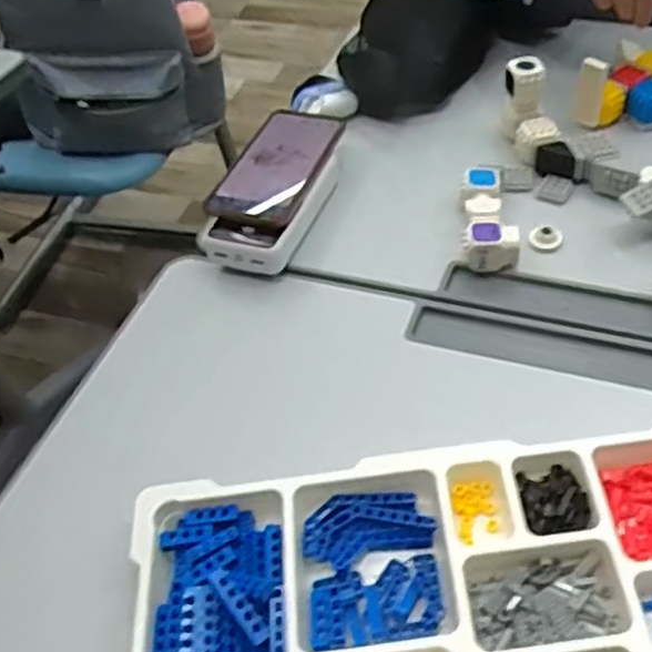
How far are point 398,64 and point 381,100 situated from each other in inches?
1.53

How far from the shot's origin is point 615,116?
0.711 meters

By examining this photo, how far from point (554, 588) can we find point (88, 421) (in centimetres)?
33.8

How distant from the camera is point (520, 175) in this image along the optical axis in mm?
669

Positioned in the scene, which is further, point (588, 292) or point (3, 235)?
point (3, 235)

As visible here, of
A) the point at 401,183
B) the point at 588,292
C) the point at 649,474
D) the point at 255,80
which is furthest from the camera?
the point at 255,80

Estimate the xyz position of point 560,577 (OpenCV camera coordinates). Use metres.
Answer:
(0.137, 0.146, 0.424)

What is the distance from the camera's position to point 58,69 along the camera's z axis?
3.635ft

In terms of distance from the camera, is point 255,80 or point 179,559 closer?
point 179,559

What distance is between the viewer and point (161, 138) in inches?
48.38

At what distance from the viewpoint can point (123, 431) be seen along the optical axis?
555 mm

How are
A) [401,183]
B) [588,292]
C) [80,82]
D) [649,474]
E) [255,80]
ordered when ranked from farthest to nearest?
1. [255,80]
2. [80,82]
3. [401,183]
4. [588,292]
5. [649,474]

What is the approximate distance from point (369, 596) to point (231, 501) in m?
0.108

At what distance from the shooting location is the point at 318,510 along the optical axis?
0.472m

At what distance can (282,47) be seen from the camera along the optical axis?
6.690 ft

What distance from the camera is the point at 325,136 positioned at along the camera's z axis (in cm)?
68.8

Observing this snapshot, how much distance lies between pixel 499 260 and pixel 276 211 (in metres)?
0.186

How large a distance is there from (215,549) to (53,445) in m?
0.160

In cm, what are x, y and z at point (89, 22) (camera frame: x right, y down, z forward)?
(-31.7, -41.0, 105.9)

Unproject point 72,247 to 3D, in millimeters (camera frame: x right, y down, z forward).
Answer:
(-527, -163, 1634)

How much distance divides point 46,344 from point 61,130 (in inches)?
20.80

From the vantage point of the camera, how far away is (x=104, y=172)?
127.4cm

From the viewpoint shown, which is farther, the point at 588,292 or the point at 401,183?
the point at 401,183
